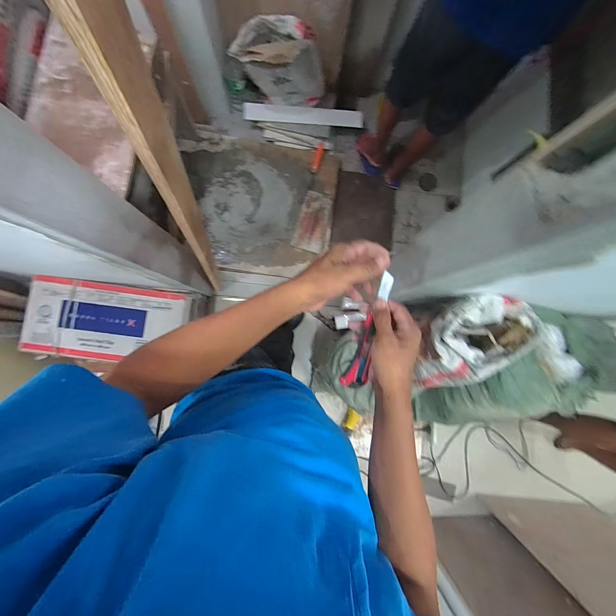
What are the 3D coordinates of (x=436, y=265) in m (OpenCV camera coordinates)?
(0.285, -0.094, 0.620)

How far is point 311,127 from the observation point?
1.48 metres

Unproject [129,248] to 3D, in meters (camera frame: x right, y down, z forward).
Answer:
(-0.437, -0.144, 0.685)

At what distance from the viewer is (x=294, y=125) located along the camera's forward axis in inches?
57.82

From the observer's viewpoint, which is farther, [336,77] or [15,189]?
[336,77]

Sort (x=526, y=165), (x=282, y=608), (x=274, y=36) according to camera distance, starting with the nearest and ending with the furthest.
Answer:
(x=282, y=608)
(x=526, y=165)
(x=274, y=36)

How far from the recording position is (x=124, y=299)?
3.861 ft

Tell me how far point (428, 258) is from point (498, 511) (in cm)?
134.9

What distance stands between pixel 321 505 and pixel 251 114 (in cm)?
168.5

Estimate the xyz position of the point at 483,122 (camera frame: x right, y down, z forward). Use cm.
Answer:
(88.2, -93.5, 141.1)

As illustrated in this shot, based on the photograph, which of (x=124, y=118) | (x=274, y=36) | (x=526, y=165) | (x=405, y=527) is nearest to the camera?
(x=124, y=118)

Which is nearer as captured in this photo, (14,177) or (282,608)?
(282,608)

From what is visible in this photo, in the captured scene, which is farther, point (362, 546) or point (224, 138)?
point (224, 138)

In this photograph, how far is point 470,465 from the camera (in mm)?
1445

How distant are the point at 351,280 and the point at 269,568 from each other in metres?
0.28

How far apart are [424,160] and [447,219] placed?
1.09 meters

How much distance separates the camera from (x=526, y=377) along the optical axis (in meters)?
0.80

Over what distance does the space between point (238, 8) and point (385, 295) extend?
146.9cm

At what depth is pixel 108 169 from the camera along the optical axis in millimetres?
902

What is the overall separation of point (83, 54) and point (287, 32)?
1.20 meters

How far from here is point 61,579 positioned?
11.7 cm

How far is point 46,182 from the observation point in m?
0.43

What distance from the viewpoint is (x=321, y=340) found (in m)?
1.43
